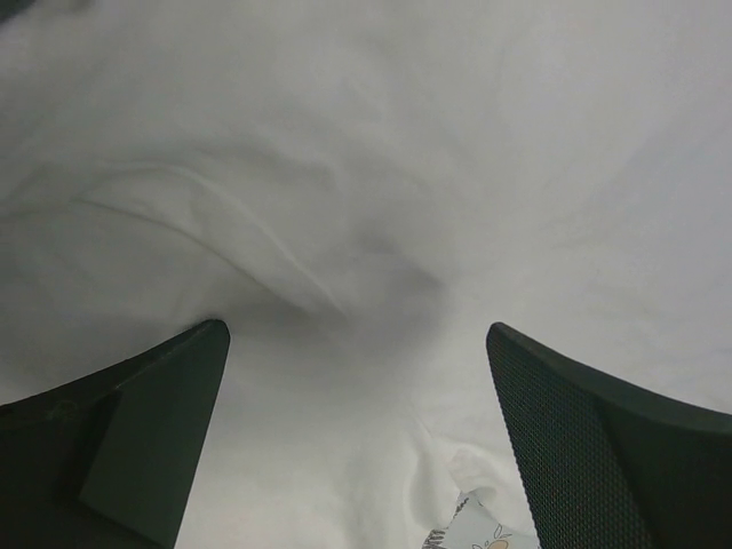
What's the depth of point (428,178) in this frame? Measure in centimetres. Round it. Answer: approx. 15 cm
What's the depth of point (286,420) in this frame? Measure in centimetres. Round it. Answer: approx. 17 cm
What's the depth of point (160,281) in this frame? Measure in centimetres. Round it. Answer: approx. 14 cm
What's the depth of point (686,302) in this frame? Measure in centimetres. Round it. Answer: approx. 21 cm
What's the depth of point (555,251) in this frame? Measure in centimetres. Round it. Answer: approx. 18 cm
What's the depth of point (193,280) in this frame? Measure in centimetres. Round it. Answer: approx. 14 cm
